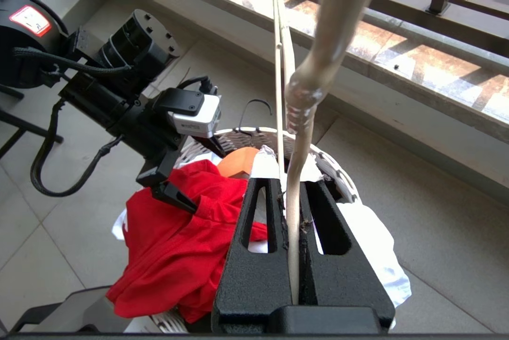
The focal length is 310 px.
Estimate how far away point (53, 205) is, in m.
1.039
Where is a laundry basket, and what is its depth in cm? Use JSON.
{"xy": [235, 138], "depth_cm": 51.7}
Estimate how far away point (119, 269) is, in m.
0.875
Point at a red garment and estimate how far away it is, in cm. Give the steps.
Position in the image: (177, 240)
Edges: (154, 313), (195, 162)
Apparent size = √((195 - 154)² + (313 - 162)²) = 156 px
Actual size ≈ 20.8 cm
Depth = focal length · actual size / apparent size = 310 · 20.8 / 156 = 41.3 cm
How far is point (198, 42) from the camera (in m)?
1.056
